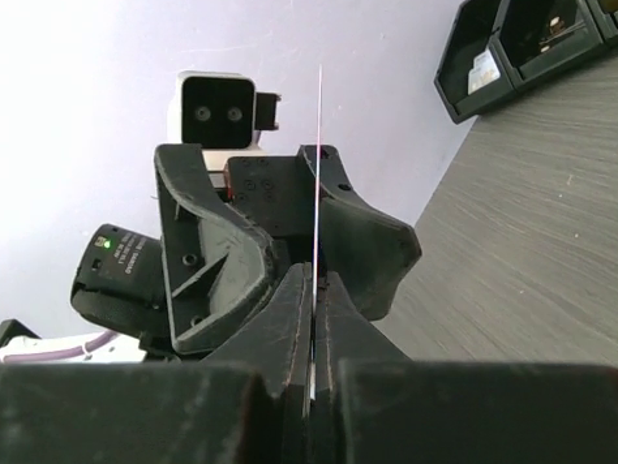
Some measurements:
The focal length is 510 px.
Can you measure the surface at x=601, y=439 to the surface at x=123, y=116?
72.8 centimetres

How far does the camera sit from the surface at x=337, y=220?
23.3 centimetres

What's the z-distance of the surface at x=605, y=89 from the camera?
48.9 centimetres

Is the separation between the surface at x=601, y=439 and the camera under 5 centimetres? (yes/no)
yes

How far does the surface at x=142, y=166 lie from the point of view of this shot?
71.0 centimetres

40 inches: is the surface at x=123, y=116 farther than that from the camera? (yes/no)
no

